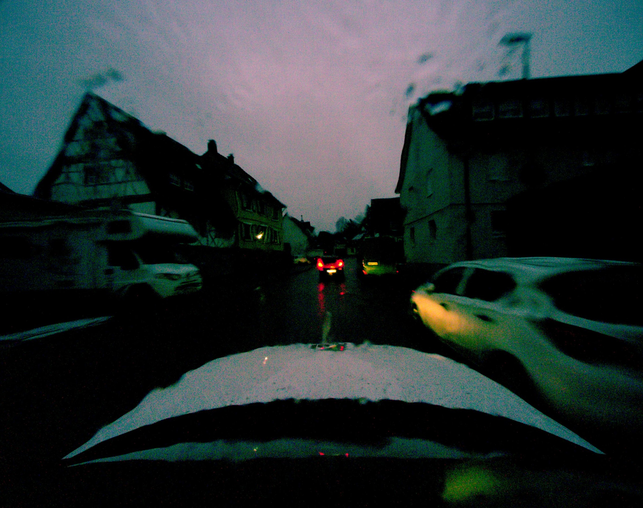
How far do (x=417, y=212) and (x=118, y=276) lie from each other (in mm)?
14810

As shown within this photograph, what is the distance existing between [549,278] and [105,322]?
8.08 meters

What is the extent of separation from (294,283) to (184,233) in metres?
6.03

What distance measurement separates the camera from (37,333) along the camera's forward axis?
493 cm

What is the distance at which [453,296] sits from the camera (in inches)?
128

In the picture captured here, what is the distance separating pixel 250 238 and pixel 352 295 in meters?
16.3

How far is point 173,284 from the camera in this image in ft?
23.6

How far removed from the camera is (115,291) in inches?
276

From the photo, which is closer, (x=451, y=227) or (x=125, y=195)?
(x=451, y=227)

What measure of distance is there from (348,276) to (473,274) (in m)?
12.1

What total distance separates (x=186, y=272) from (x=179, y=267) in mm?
268

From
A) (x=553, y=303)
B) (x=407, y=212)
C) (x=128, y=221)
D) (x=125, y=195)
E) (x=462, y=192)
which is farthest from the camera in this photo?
(x=407, y=212)

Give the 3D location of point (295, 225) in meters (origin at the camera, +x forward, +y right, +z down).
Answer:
(47.36, -6.10, -5.27)

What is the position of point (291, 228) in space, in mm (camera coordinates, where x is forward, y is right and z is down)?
(47415, -6821, -4655)

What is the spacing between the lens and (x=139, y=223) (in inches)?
270

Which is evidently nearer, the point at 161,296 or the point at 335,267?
the point at 161,296

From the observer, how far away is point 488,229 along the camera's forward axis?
10805 millimetres

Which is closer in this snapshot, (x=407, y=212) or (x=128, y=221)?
(x=128, y=221)

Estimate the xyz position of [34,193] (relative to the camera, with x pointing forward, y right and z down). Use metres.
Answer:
(13.95, -16.91, -3.39)

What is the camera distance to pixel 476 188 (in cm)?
1085

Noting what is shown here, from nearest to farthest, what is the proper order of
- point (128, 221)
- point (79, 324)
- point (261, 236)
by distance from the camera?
point (79, 324)
point (128, 221)
point (261, 236)

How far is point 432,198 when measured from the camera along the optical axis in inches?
506

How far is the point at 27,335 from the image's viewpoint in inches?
193
